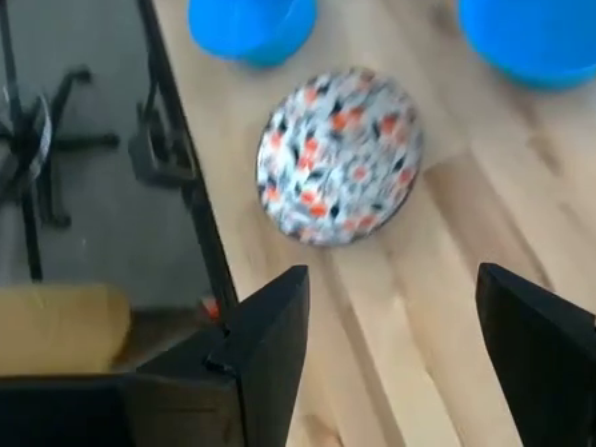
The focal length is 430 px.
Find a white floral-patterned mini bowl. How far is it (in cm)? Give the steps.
Pixel: (342, 140)
Opposite edges: (302, 240), (375, 74)
Apparent size = √((375 - 302)² + (240 - 74)²) = 181 px
Actual size ≈ 12.5 cm
Distance = focal length · actual size / apparent size = 430 · 12.5 / 181 = 29.7 cm
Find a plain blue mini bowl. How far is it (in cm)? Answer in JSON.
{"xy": [552, 19], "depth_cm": 29.9}
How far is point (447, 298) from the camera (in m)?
0.295
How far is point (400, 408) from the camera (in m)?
0.293
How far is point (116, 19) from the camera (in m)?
1.981
